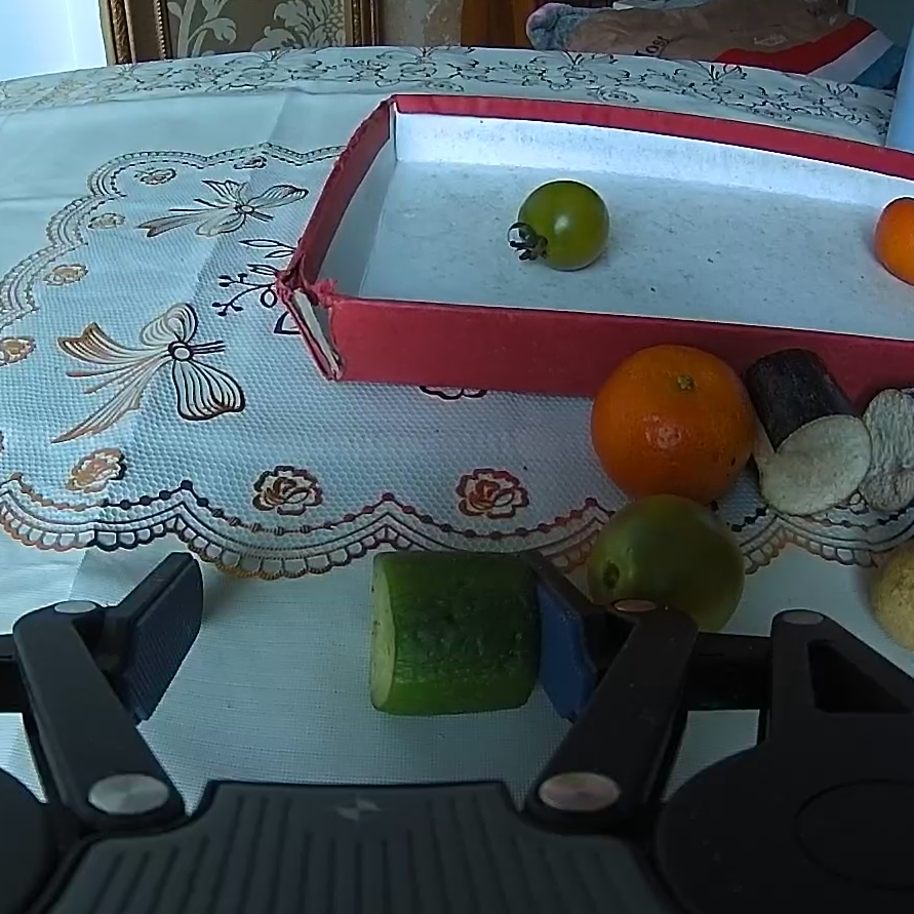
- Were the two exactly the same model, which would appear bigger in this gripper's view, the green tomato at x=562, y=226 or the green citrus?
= the green citrus
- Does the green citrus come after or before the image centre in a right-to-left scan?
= before
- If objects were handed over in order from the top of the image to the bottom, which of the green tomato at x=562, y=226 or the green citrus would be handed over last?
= the green citrus
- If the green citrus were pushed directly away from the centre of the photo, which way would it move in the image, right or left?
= right
